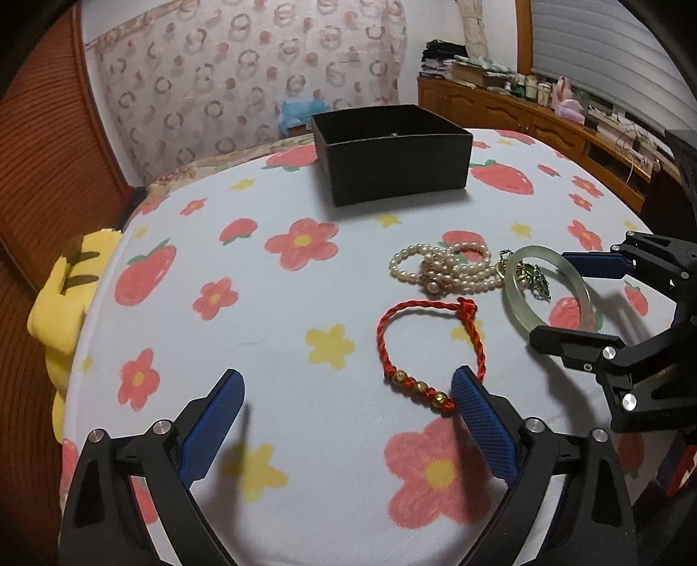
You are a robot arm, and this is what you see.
Measured from the camera, pixel (217, 220) is 23 centimetres away.
Pixel (531, 301) appears at a camera distance of 14 centimetres.
Pixel (518, 294) sits 13 centimetres from the camera.
Pixel (434, 274) lies at roughly 15 centimetres from the camera.
Of pixel (538, 283) and pixel (478, 354), the more distant from the viewpoint is pixel (538, 283).
Looking through the camera, pixel (411, 373) is about 12 centimetres away.
Between pixel (411, 373) and pixel (434, 274), the distance is 6 centimetres.
